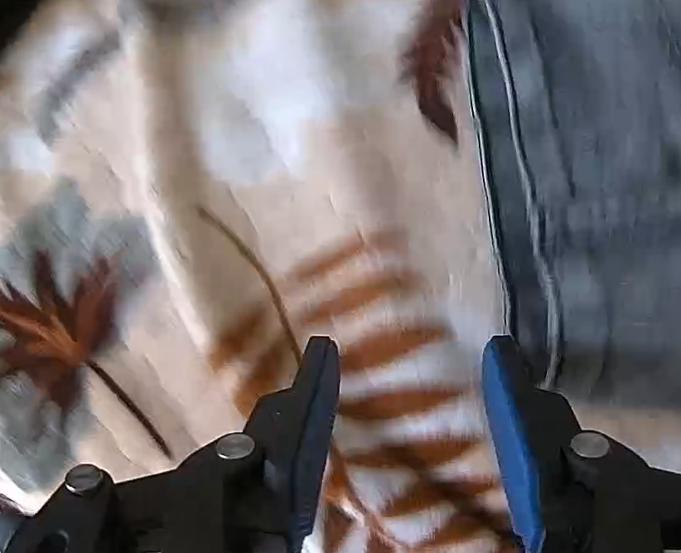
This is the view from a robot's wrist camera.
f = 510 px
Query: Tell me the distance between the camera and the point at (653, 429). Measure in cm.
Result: In this image, the depth of the point at (653, 429) is roughly 14.5 cm.
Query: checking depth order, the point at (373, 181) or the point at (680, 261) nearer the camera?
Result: Between the point at (373, 181) and the point at (680, 261), the one that comes first in depth is the point at (680, 261).
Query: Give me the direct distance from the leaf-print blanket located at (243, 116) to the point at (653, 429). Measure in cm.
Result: The direct distance between the leaf-print blanket located at (243, 116) and the point at (653, 429) works out to 19.6 cm.
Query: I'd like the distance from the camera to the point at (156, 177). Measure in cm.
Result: The depth of the point at (156, 177) is 18.4 cm.
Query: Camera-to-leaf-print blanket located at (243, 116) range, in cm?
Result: Along the camera's viewing axis, the leaf-print blanket located at (243, 116) is 20.1 cm out.
